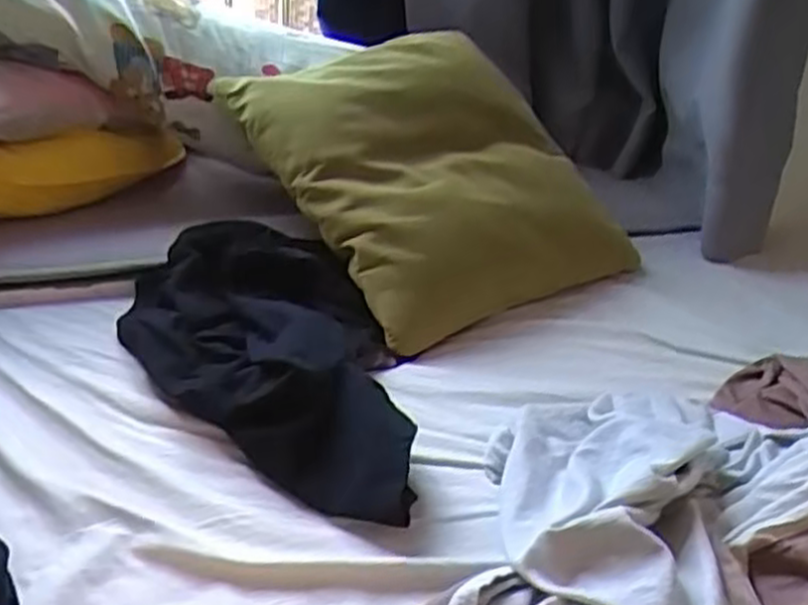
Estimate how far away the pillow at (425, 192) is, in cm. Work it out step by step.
Edges: (211, 82), (638, 267)
Actual size: about 55.8 cm
Size in pixels = sqrt((638 - 211)^2 + (267 - 82)^2) = 465 px
Focal length: about 800 px
Depth = focal length * actual size / size in pixels = 800 * 55.8 / 465 = 96.0 cm
